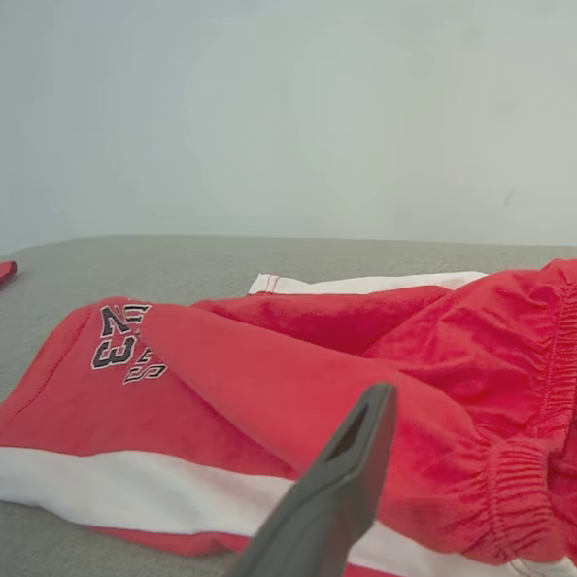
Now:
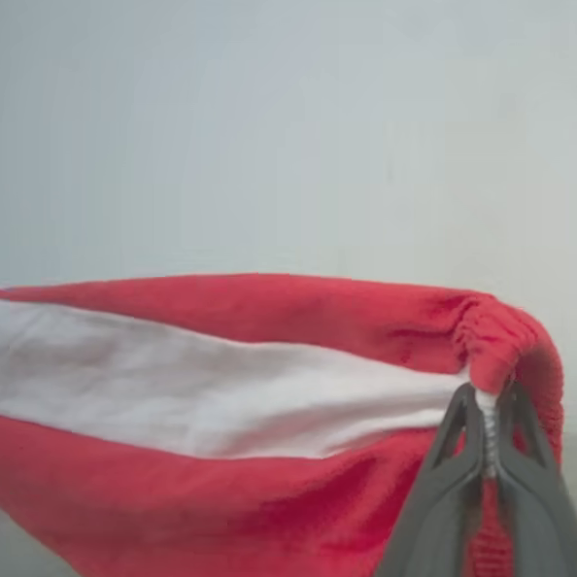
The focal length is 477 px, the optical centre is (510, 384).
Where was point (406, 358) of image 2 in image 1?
moved
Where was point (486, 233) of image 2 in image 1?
[441, 46]
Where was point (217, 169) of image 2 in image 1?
out of view
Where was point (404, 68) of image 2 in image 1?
out of view
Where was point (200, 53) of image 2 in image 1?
out of view
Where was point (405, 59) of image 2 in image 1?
out of view
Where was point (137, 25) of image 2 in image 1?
out of view
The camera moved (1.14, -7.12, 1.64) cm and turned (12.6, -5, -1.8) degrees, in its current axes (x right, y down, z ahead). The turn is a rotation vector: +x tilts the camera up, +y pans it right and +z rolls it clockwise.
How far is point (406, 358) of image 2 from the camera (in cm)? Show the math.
Match in image 1: it moved, so can't triangulate
Depth by eye ≈ 13.0 cm
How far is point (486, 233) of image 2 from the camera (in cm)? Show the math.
Match in image 1: (441, 46)
Lens distortion: too large to triangulate
Depth by eye ≈ 57.9 cm
